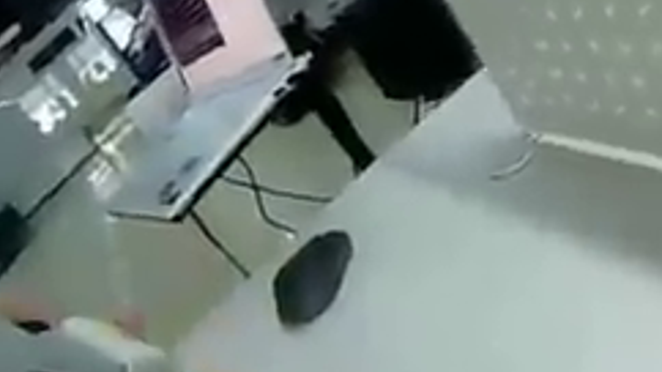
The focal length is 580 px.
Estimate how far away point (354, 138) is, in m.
0.910
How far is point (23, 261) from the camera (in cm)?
522.4
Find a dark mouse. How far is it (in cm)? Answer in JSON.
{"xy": [305, 288], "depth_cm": 49.0}
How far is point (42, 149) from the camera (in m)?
5.049
